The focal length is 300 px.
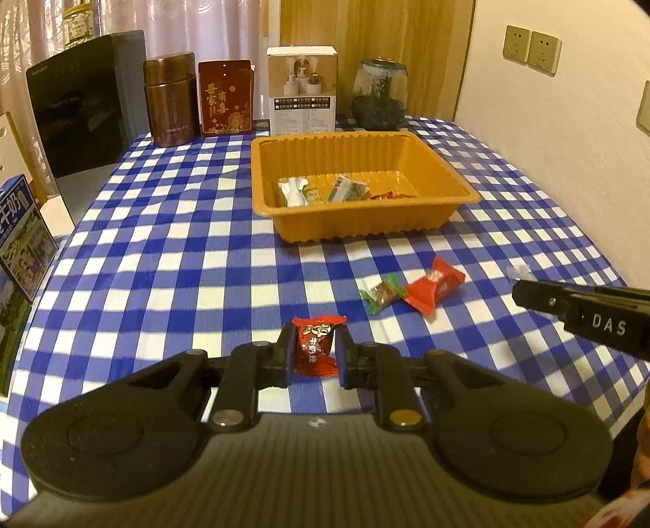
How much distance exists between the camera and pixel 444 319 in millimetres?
285

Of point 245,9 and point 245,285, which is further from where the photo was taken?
point 245,9

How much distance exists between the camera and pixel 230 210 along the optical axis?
404 mm

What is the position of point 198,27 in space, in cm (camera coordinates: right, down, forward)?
(-56.5, -109.9, 105.8)

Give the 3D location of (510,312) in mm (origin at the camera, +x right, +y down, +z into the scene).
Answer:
(222, 64, 291)

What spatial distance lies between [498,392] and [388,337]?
21.6cm

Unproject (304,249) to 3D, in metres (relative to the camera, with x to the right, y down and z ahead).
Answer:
(-0.015, -0.008, 0.357)

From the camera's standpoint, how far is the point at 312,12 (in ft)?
1.70

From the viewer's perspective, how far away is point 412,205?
324mm

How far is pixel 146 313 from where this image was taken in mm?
270

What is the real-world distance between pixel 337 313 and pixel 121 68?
0.84m

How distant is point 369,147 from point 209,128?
34.7 cm

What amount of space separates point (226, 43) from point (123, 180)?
43.83 inches

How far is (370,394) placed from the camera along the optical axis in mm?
229

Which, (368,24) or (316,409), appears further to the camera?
(368,24)

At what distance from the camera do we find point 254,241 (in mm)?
363

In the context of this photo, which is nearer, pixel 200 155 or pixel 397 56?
pixel 200 155

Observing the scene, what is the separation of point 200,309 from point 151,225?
173 millimetres

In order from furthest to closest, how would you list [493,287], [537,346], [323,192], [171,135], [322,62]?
[171,135]
[322,62]
[323,192]
[493,287]
[537,346]

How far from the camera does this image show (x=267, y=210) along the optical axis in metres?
0.30

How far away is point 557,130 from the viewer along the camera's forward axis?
0.44 m

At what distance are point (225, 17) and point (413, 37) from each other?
0.98m

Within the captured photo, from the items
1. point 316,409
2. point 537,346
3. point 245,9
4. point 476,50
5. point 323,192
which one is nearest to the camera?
point 316,409
